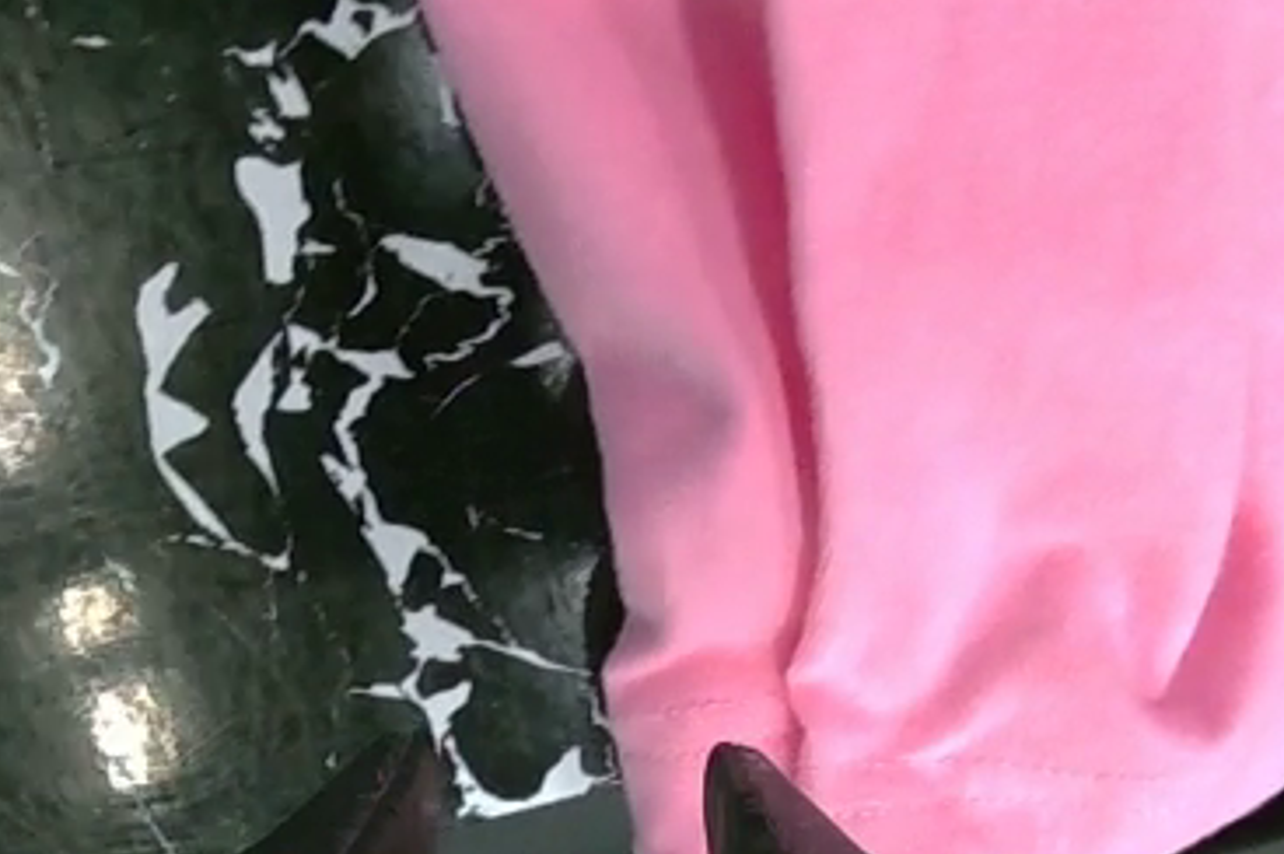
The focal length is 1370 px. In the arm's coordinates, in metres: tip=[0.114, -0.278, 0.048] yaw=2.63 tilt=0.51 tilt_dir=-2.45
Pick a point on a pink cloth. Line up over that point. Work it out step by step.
Pink cloth: at (1107, 211)
Going straight down, the gripper lands at: (514, 642)
Error right in the image: about 0.057 m
Error up in the image: about 0.060 m
Image right, in the arm's axes = (cos(yaw), sin(yaw)) = (cos(2.63), sin(2.63)) = (-0.872, 0.490)
Image up, in the arm's axes = (-sin(yaw), cos(yaw)) = (-0.490, -0.872)
Move = error right * image right + error up * image up = 0.057 * (-0.872, 0.490) + 0.060 * (-0.490, -0.872) = (-0.079, -0.024) m
New position = tip + move = (0.114, -0.278) + (-0.079, -0.024) = (0.035, -0.302) m
Distance to move = sqrt((-0.079)^2 + (-0.024)^2) = 0.083 m
Lined up already (within 0.02 m)? 0.083 >= 0.02, so no
